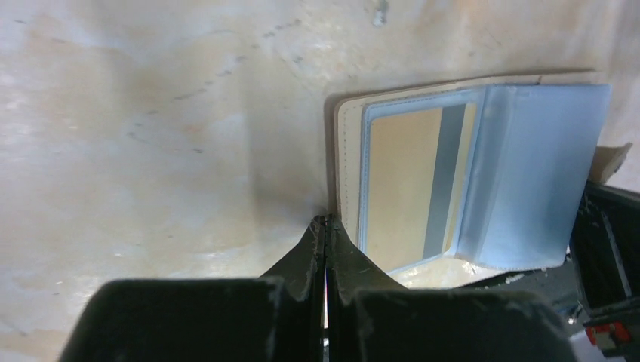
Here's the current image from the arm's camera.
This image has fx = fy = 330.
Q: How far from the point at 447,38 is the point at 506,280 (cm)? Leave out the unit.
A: 19.1
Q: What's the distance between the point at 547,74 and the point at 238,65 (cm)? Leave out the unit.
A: 15.2
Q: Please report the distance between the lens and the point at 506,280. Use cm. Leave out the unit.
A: 24.1
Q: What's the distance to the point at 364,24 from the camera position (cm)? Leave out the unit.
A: 11.9
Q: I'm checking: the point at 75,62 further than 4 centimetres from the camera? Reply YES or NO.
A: YES.
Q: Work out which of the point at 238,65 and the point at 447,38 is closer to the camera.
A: point at 238,65
